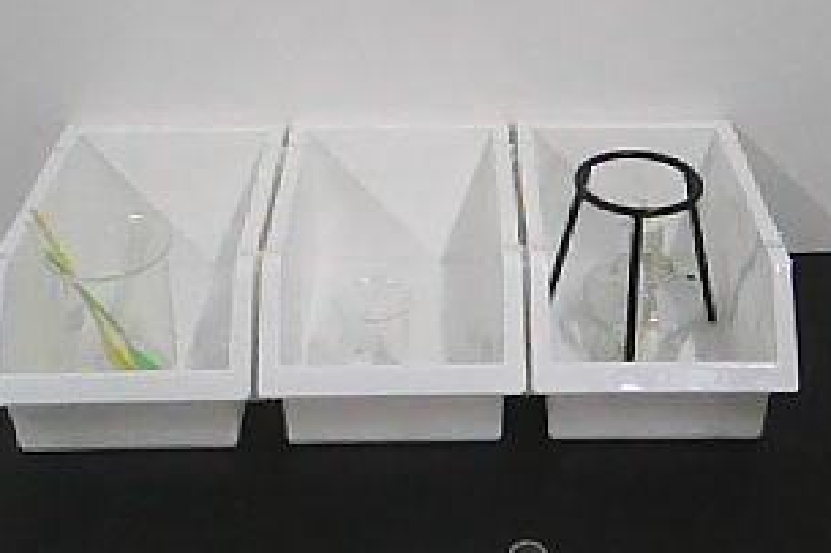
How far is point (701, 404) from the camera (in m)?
0.792
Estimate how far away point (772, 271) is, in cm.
80.1
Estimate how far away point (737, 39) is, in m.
0.934
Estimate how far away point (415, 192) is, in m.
0.964
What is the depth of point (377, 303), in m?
0.925
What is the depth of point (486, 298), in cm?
94.7
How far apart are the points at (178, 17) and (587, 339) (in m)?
0.353
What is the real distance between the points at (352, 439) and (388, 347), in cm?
9.7
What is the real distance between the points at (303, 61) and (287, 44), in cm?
1.6
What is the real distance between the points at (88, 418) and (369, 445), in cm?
16.6
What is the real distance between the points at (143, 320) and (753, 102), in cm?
45.1
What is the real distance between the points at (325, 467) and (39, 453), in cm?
17.3
